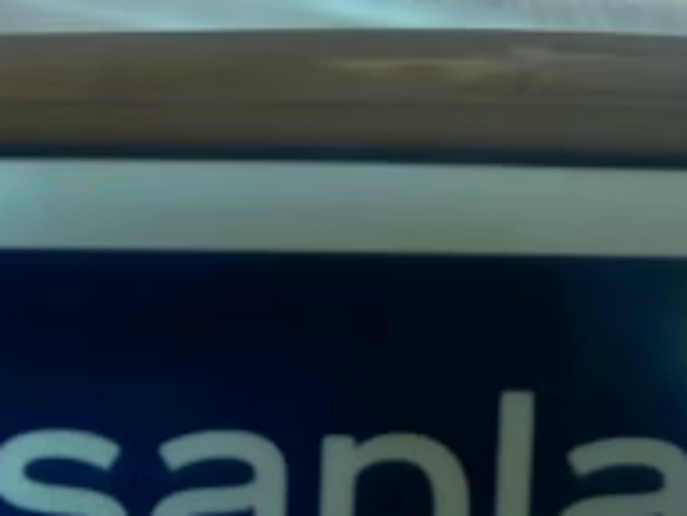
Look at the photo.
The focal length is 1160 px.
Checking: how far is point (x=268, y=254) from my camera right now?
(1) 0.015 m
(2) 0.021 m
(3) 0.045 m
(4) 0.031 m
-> 3
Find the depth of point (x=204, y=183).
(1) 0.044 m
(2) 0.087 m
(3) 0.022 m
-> 1
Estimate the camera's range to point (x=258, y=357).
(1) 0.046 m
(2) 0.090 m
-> 1
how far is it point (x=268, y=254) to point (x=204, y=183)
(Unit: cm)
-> 0.4 cm
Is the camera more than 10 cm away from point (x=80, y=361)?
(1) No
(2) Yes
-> 1
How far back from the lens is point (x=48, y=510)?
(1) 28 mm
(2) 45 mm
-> 2
